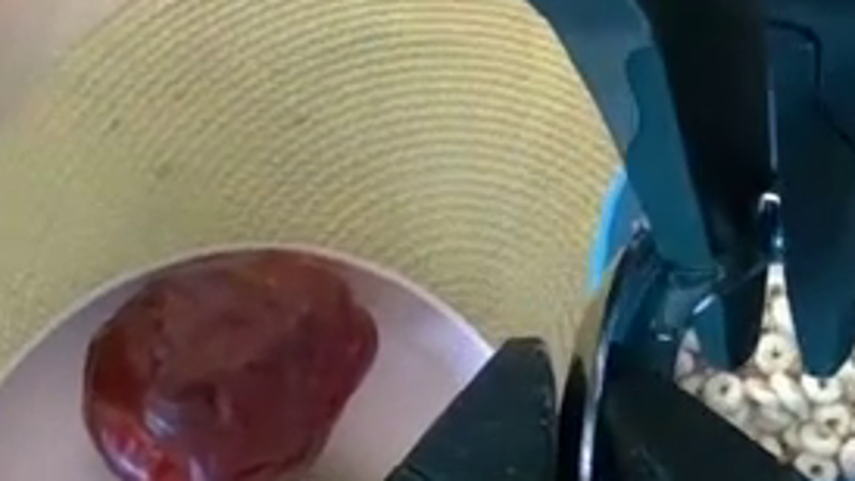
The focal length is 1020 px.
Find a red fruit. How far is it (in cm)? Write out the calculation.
Location: (232, 354)
Endpoints: (123, 479), (332, 269)
Size in the image = sqrt((332 - 123)^2 + (479 - 269)^2) = 296 px
True size ≈ 8.7 cm
Depth = focal length * true size / size in the image = 1020 * 8.7 / 296 = 30.0 cm
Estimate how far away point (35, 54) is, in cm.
38.4
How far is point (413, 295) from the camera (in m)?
0.350
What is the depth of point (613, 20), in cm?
13.4
